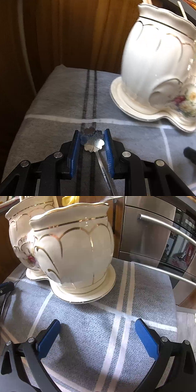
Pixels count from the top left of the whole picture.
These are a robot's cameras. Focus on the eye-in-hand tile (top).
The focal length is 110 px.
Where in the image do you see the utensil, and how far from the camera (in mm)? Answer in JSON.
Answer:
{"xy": [93, 141], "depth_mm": 121}

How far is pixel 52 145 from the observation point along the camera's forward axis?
119 millimetres

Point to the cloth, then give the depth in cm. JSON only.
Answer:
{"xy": [56, 102], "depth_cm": 16.6}

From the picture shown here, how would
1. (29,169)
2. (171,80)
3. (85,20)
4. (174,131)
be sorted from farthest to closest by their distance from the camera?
1. (85,20)
2. (174,131)
3. (171,80)
4. (29,169)

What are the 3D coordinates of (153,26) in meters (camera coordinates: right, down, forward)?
(0.054, -0.069, 0.083)

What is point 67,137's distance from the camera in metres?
0.130

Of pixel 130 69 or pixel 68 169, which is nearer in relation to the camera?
pixel 68 169

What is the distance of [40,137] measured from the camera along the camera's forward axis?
0.123 m

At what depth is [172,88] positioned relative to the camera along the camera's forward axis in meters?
0.103

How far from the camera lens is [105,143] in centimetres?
10.4

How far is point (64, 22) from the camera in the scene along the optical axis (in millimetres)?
291

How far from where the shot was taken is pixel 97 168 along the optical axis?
10.9cm

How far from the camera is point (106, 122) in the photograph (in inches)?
6.10

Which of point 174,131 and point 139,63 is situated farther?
point 174,131

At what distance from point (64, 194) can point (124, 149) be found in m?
0.080

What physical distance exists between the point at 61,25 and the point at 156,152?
1.337 ft

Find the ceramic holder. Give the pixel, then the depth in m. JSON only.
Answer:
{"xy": [158, 61], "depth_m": 0.092}

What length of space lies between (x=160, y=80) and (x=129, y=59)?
0.042 meters

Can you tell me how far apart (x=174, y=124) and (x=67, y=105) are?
17.3 cm

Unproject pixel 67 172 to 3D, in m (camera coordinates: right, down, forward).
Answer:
(-0.020, 0.049, 0.062)
